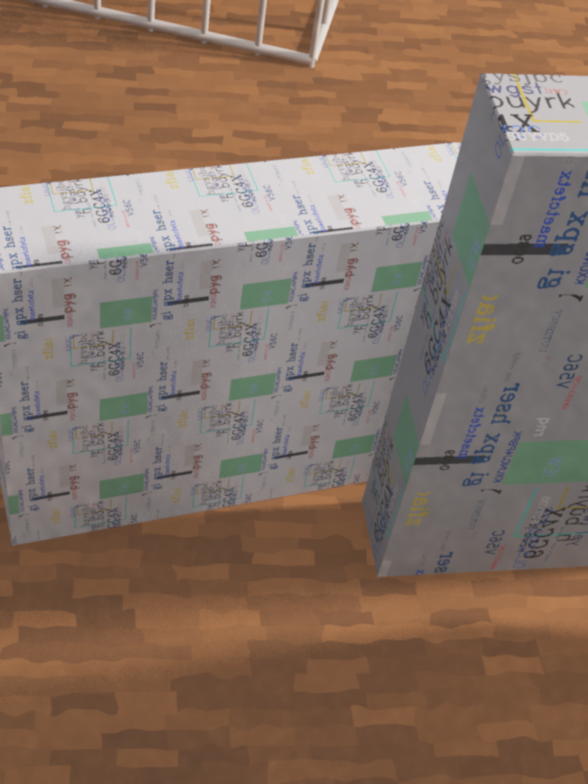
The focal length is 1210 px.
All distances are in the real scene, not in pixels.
* **the spot at pixel column 566, row 479–the spot at pixel column 321, row 344 distance:** 15 cm
* **greater camera distance (the spot at pixel column 579, row 579, the spot at pixel column 152, row 333):** The spot at pixel column 579, row 579
* **sensor-to-spot at pixel column 453, row 192 distance:** 52 cm
* **the spot at pixel column 321, row 344 depth value:** 60 cm
